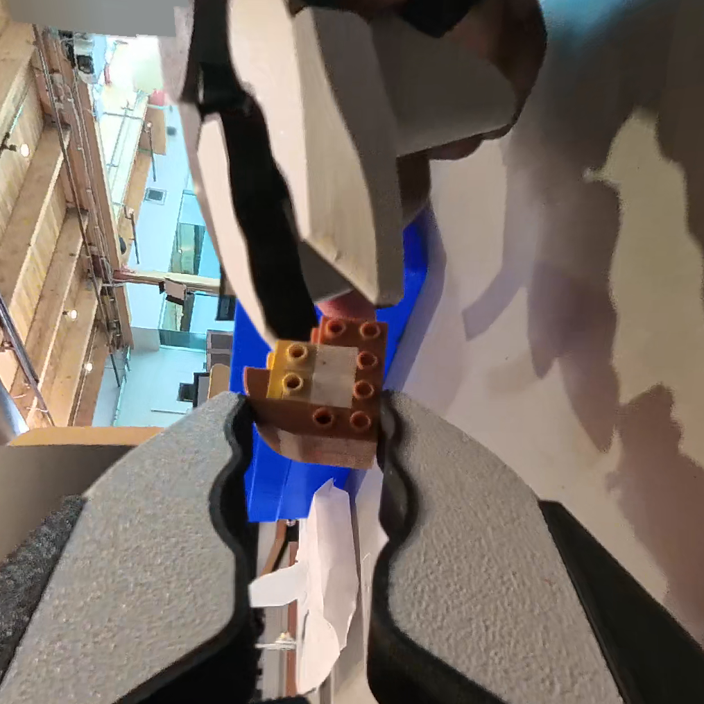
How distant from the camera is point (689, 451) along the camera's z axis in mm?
125

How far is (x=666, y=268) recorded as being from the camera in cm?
14.5

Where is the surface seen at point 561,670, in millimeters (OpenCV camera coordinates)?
(25, 38, 62)

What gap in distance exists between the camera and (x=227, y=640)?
64 millimetres

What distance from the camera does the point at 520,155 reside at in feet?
0.77

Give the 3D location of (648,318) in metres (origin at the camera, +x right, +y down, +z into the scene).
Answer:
(0.072, -0.006, 0.147)

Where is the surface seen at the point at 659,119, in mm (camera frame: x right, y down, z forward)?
(76, -55, 159)

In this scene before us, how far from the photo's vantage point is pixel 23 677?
0.06 meters

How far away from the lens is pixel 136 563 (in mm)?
74

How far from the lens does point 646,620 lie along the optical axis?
7.0cm

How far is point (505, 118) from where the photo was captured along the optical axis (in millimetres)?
145

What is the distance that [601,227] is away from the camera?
0.571 feet
